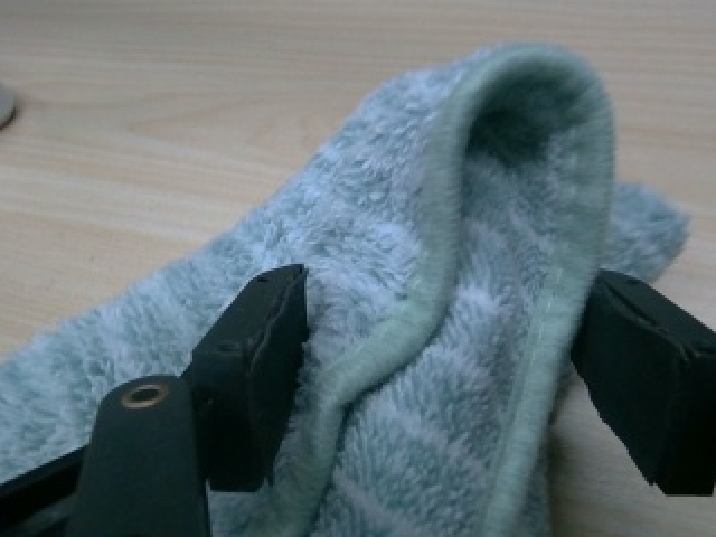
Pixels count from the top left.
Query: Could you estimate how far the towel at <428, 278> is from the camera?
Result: 8.5 cm.
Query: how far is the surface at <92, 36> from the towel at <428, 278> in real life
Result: 27.0 cm.
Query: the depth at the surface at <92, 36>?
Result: 26.9 cm.
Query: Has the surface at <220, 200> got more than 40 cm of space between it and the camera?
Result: No.
